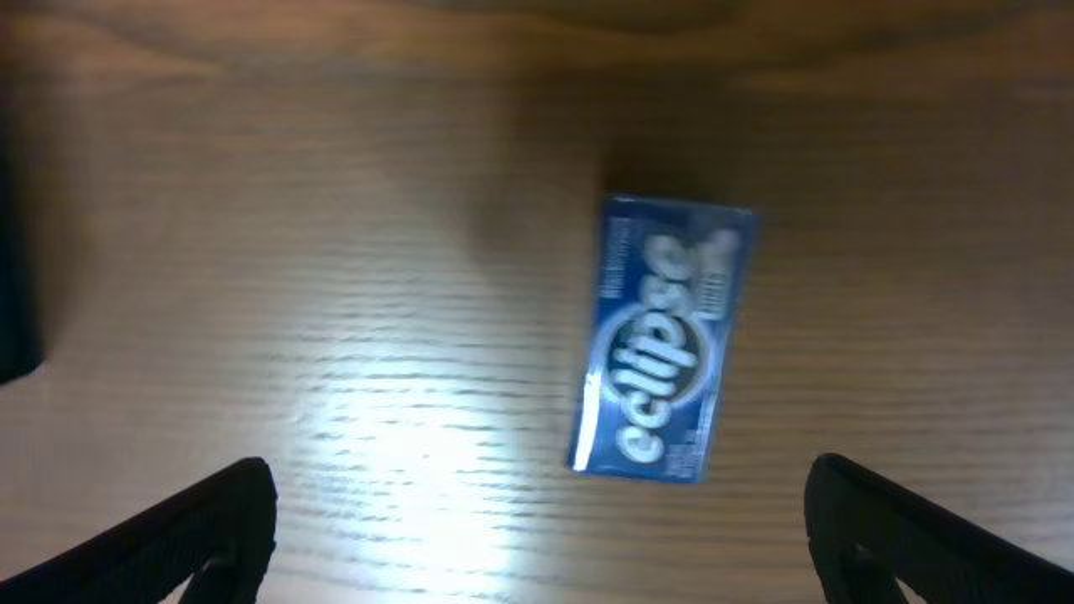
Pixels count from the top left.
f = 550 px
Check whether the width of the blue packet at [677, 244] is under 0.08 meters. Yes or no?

Yes

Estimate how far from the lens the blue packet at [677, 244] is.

13.3 centimeters

